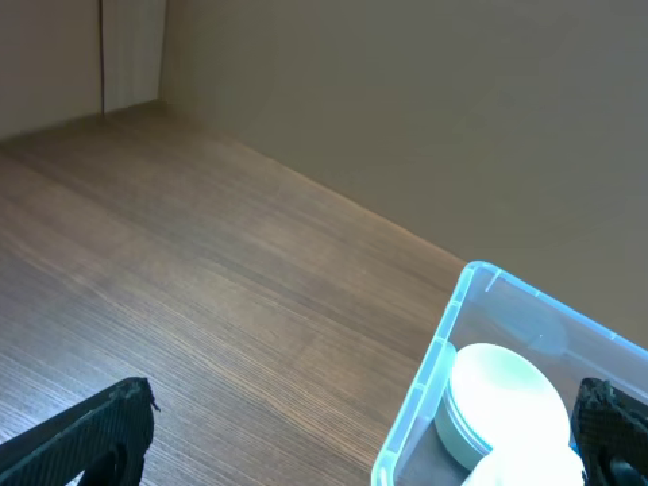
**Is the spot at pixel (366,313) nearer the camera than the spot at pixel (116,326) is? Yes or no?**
no

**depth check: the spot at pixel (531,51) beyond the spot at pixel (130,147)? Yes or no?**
no

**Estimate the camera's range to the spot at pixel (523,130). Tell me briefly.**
Close to 53.6 cm.

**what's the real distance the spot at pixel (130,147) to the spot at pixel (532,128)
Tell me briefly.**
Looks like 55.1 cm.

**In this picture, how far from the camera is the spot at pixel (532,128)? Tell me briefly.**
53.0 cm or so.

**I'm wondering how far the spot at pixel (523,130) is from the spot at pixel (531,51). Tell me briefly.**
About 9.3 cm apart.

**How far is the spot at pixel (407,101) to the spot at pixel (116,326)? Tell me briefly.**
Roughly 43.9 cm in a straight line.

